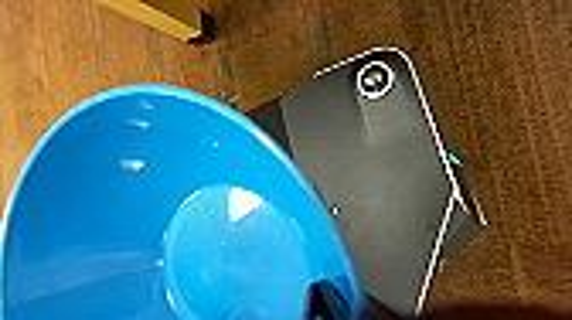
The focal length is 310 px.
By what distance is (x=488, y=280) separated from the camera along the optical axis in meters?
0.653

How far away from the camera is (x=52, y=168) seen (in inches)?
5.98

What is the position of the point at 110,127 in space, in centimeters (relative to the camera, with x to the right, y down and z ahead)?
(-8.5, -1.6, 15.0)

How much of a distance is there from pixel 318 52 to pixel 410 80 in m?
0.414

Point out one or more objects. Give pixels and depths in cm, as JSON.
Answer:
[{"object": "blue bowl", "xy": [161, 212], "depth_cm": 18.6}]

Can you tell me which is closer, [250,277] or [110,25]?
[250,277]

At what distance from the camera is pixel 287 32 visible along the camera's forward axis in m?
0.852

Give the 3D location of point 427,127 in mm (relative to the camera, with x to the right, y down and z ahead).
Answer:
(198, -45, 430)

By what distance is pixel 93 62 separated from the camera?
1277mm

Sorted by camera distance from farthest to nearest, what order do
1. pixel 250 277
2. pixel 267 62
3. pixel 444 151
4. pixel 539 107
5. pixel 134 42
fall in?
pixel 134 42 > pixel 267 62 > pixel 539 107 > pixel 444 151 > pixel 250 277

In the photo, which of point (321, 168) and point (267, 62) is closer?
point (321, 168)

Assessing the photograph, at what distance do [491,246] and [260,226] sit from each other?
67.4cm

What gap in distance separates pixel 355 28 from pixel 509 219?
1.798ft

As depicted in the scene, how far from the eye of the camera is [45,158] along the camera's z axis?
14.8 cm

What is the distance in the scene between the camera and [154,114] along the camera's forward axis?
5.63 inches

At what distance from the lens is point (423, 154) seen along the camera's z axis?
43.0 centimetres

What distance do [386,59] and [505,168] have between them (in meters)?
0.382

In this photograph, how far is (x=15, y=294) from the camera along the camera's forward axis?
0.494 ft
